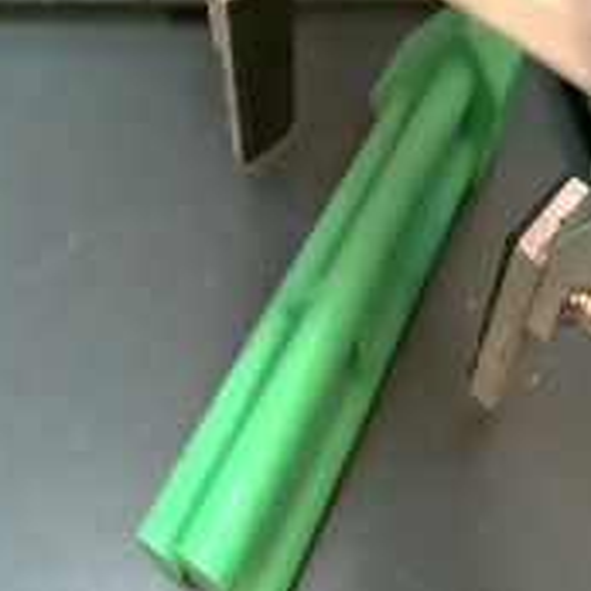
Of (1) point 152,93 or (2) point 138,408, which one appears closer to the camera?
(2) point 138,408

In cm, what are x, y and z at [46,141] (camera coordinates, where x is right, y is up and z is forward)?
(-8.5, 3.9, 19.0)

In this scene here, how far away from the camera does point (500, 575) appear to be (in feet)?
0.387

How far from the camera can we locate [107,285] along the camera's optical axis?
161 mm

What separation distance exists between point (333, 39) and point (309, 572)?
16.0 cm

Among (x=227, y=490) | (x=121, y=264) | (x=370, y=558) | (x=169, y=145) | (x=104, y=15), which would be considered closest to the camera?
(x=227, y=490)

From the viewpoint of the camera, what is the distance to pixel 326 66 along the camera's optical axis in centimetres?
21.1

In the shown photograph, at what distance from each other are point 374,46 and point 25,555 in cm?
17.9

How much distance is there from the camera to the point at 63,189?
0.180 m

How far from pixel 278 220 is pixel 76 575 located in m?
0.094

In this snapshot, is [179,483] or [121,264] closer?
[179,483]

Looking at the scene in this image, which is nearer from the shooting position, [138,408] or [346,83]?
[138,408]

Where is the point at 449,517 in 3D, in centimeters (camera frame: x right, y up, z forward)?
(3.7, -4.0, 12.5)

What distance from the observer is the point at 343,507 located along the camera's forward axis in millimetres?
127

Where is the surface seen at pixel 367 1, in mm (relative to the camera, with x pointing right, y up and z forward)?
(29, 88, 219)

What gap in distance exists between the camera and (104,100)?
0.659 feet

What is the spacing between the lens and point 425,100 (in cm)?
14.9

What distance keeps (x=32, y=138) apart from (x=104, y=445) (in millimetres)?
98

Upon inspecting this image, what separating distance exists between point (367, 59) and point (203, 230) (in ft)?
0.293

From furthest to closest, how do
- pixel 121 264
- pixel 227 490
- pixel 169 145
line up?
1. pixel 169 145
2. pixel 121 264
3. pixel 227 490

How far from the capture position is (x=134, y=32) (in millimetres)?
222

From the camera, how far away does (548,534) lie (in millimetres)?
122

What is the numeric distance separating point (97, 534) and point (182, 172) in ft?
0.305
